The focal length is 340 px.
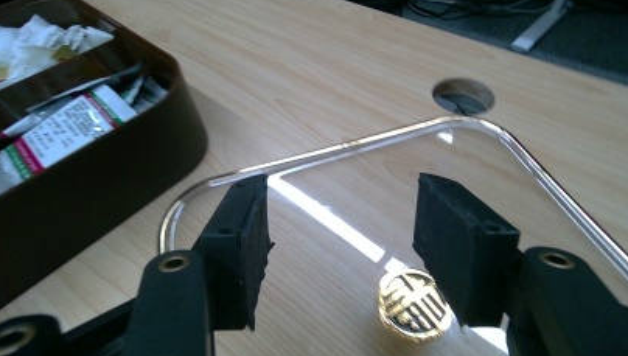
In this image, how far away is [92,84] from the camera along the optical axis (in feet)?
0.759

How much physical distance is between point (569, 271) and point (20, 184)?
22.4cm

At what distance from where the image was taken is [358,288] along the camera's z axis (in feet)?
0.615

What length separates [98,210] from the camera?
0.207 metres

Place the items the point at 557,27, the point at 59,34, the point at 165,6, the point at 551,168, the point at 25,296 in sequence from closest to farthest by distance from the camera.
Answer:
the point at 25,296 < the point at 551,168 < the point at 59,34 < the point at 165,6 < the point at 557,27

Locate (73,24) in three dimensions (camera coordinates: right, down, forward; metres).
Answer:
(-0.242, -0.155, 0.335)

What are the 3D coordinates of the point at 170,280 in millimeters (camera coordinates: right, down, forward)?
(-26, 19, 61)

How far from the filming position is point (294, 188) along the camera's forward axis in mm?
233

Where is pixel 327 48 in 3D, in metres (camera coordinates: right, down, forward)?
(0.013, -0.131, 0.341)

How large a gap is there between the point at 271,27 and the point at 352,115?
175 mm

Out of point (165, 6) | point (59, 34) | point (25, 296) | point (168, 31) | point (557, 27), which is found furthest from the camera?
point (557, 27)

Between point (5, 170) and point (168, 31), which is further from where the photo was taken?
point (168, 31)

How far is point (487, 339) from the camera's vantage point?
0.549ft

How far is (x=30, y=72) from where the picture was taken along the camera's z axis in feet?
0.891

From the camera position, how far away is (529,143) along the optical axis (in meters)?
0.244

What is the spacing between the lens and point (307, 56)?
1.100 feet

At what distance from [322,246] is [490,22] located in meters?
1.796

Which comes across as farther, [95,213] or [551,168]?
[551,168]

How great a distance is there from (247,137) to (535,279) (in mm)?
232

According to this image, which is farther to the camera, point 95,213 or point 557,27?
point 557,27

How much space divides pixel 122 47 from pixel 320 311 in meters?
0.272

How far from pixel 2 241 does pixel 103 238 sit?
0.051 meters

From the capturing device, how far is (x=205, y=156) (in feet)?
0.850
